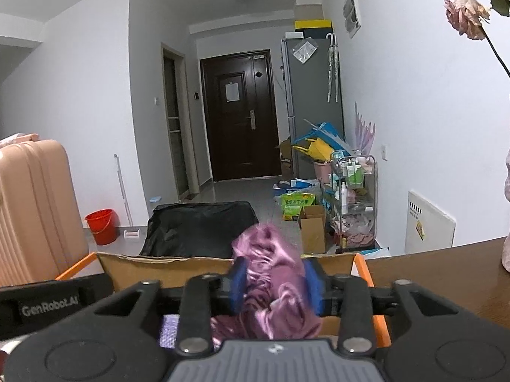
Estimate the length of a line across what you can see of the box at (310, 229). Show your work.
Real size ~ 16.3 cm
Edges: (301, 229), (324, 229)
Size in pixels = 324 - 301 = 23 px
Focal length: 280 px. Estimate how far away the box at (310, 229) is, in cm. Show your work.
Distance from the camera = focal length * real size / size in pixels = 280 * 16.3 / 23 = 198.4 cm
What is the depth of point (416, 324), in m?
0.060
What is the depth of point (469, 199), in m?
0.723
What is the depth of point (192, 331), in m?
0.062
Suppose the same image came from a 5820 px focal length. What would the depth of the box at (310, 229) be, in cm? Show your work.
Distance from the camera = focal length * real size / size in pixels = 5820 * 16.3 / 23 = 4124.6 cm
